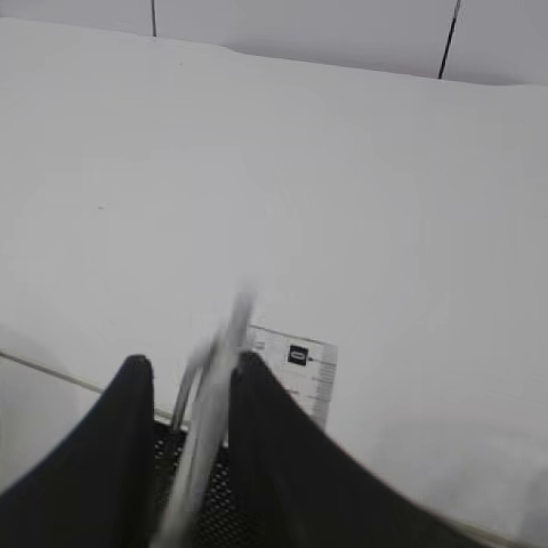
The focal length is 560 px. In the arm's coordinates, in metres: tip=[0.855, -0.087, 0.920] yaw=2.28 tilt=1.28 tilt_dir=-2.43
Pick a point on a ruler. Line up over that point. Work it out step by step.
Ruler: pixel (292, 370)
Where the gripper would land: (190, 497)
Offset right in the picture ≈ 0.030 m
Offset up in the picture ≈ 0.021 m
Picture right, in the arm's axes = (cos(yaw), sin(yaw)) = (cos(2.28), sin(2.28)) = (-0.651, 0.759)
Picture up, in the arm's axes = (-sin(yaw), cos(yaw)) = (-0.759, -0.651)
Move = offset right × picture right + offset up × picture up = 0.030 × (-0.651, 0.759) + 0.021 × (-0.759, -0.651) = (-0.035, 0.009) m
Target = tip + move = (0.855, -0.087) + (-0.035, 0.009) = (0.820, -0.078) m
Distance to move = √((-0.035)² + 0.009²) = 0.036 m
Lined up before the move (within 0.02 m)? 0.036 ≥ 0.02, so no
